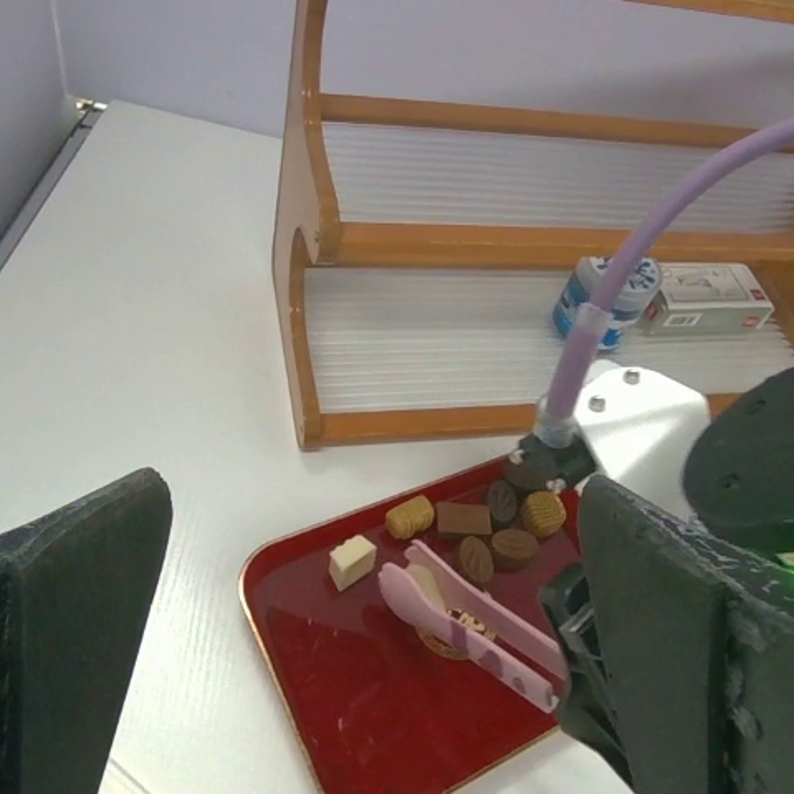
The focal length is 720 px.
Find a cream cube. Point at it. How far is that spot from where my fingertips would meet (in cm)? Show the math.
Where the fingertips would meet: at (370, 485), depth ≈ 14.9 cm
Cream cube: at (351, 561), depth ≈ 43.0 cm
Ahead = object depth - fingertip depth = 43.0 - 14.9 = 28.1 cm
Right of the fingertips ≈ -2.3 cm
Down from the fingertips ≈ 7.9 cm
Total distance = √(ahead² + right² + down²) = √(28.1² + (-2.3)² + 7.9²) = 29.3 cm
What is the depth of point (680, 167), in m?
0.537
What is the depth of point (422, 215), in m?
0.445
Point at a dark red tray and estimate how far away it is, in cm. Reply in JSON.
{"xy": [363, 712], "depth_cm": 40.3}
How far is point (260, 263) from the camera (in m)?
0.592
